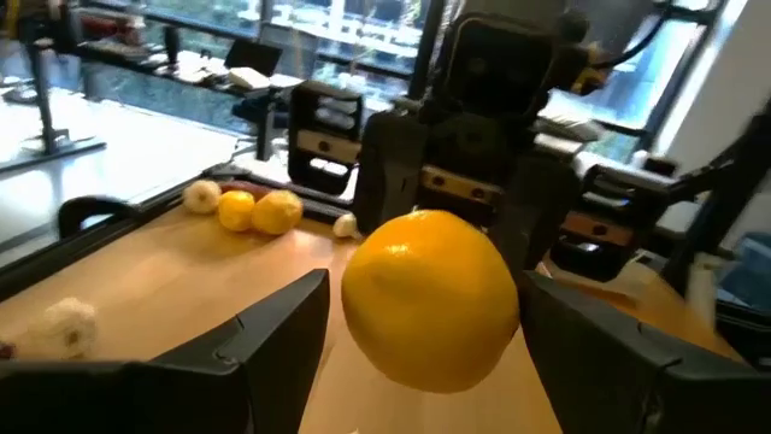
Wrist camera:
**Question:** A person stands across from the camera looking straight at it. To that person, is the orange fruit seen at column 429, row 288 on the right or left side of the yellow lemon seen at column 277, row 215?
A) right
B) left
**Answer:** B)

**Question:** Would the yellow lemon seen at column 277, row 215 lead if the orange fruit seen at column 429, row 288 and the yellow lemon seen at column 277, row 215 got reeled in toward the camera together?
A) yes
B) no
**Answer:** B)

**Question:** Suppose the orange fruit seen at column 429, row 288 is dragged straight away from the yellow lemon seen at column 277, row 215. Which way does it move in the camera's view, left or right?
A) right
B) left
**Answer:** A)

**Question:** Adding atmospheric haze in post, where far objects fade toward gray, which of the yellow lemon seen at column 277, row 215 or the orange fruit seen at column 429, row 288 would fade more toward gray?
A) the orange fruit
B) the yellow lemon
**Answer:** B)

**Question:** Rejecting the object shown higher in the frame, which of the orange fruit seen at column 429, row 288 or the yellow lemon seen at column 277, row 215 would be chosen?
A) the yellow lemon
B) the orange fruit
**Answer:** B)

